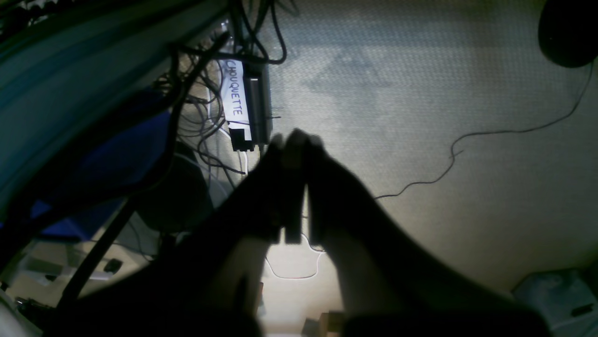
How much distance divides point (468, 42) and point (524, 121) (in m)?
0.332

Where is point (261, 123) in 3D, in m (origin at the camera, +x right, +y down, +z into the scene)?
(-0.101, -0.121, 0.690)

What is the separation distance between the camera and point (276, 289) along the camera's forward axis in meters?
1.397

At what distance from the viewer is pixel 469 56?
25.29 inches

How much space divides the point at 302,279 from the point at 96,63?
1.339m

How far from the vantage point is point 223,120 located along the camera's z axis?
75.0 centimetres

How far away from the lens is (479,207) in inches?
38.28

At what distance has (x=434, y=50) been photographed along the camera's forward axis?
634 millimetres

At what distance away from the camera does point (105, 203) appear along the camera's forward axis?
161mm

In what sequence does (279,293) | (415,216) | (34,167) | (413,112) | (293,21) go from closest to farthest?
(34,167) < (293,21) < (413,112) < (415,216) < (279,293)

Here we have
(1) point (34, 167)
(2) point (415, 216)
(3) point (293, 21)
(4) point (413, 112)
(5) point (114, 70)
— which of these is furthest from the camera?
(2) point (415, 216)

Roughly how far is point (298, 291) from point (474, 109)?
1.201m

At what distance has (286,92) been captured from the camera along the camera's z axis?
27.72 inches

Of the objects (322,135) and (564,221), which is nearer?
(322,135)

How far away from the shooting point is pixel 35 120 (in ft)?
0.440

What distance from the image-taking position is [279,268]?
4.188 feet

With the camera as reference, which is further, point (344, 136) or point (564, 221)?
point (564, 221)

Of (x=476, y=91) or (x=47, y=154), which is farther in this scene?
(x=476, y=91)

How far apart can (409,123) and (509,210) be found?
1.992 ft

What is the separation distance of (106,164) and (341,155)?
0.719 meters

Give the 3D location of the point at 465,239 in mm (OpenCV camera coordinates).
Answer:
(711, 303, 1092)

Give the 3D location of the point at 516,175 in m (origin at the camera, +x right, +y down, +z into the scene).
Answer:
(0.751, 0.023, 0.877)

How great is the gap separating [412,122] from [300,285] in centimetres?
103.0
